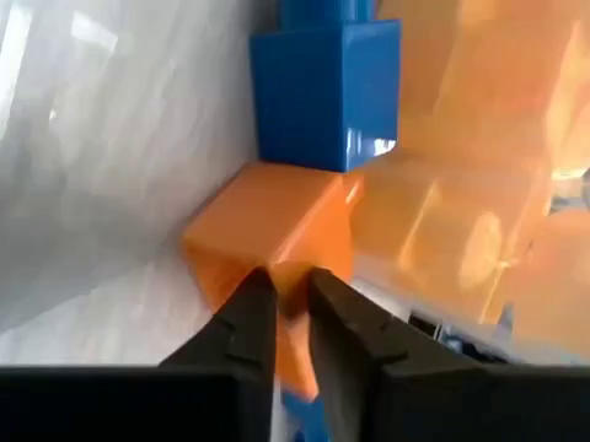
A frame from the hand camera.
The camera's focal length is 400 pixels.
Query: Tell me how far into the scene the blue block at pixel [326, 68] sits, measured from the camera. [inches] No need to be exact. Digits only.
Result: 4
Query: How far is the orange block at pixel [272, 225] from me, looking through this camera (inches)? No need to be exact. Digits only.
Result: 4
